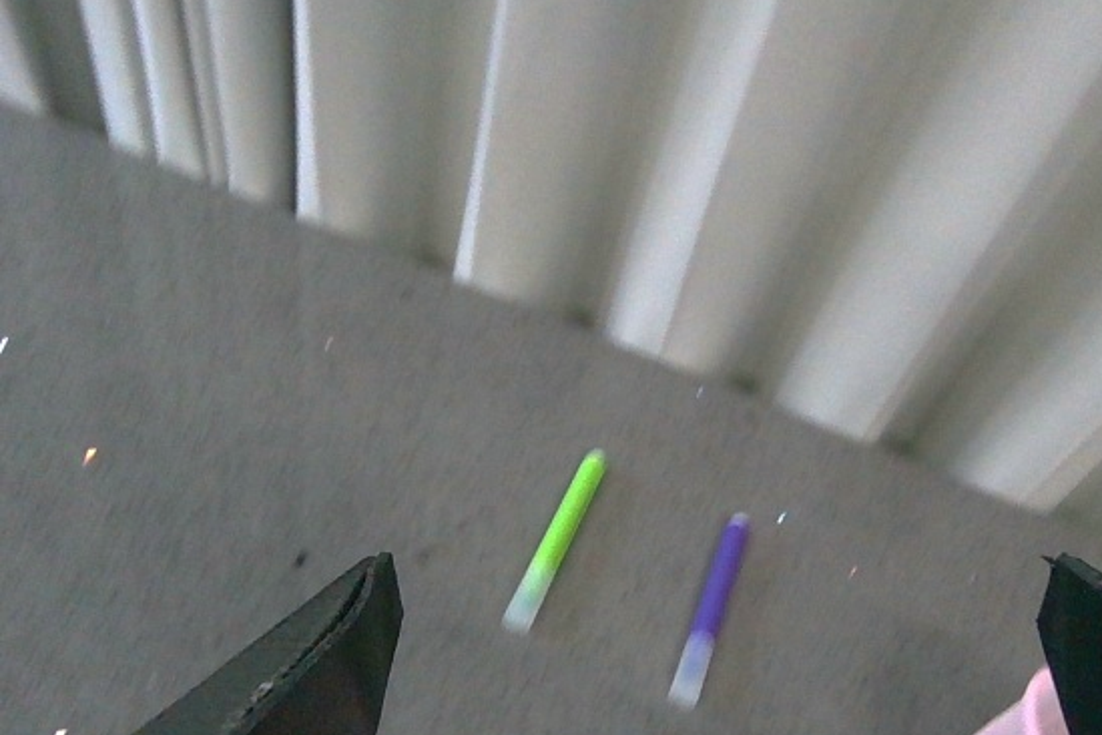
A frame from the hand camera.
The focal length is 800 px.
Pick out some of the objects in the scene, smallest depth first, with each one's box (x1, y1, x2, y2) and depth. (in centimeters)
1. purple marker: [668, 512, 749, 709], 43.6 cm
2. green marker: [504, 450, 606, 633], 46.8 cm

